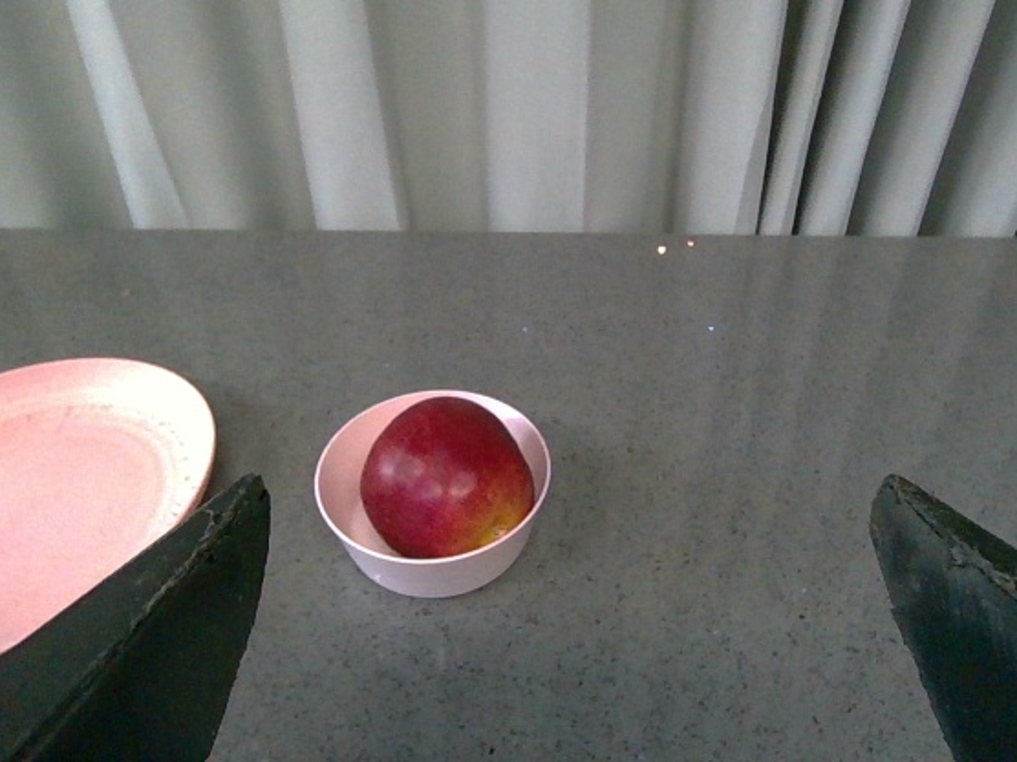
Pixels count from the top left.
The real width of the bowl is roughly 4.7 inches.
